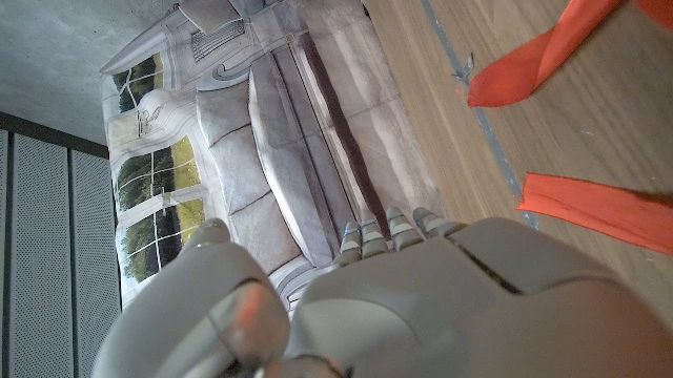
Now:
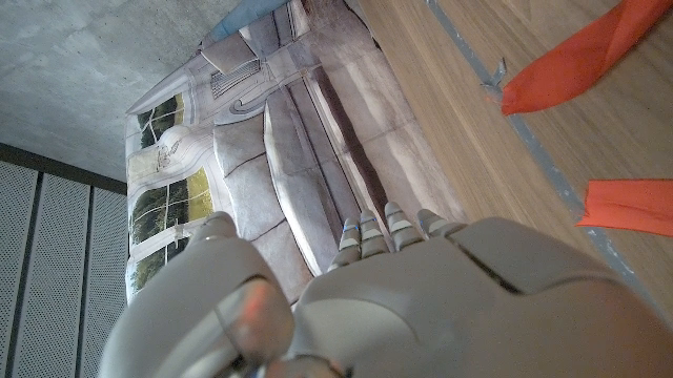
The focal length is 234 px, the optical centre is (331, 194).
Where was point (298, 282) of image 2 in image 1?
[282, 249]
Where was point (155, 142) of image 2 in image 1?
[134, 106]
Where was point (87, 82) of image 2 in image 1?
[52, 34]
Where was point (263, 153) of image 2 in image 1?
[248, 124]
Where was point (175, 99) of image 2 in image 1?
[153, 59]
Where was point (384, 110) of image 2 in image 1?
[370, 85]
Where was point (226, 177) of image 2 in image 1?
[211, 147]
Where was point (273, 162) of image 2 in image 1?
[259, 133]
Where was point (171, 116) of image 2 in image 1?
[151, 78]
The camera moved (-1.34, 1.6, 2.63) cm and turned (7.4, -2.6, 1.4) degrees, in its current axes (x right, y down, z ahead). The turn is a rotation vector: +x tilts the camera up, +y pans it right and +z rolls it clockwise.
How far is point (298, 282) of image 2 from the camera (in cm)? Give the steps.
Match in image 1: (282, 249)
Lens distortion: small, but non-square pixels can throw off triangulation
Depth by eye: about 51.4 cm
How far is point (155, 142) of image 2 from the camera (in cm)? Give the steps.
Match in image 1: (134, 106)
Lens distortion: small, but non-square pixels can throw off triangulation
Depth by eye: about 80.3 cm
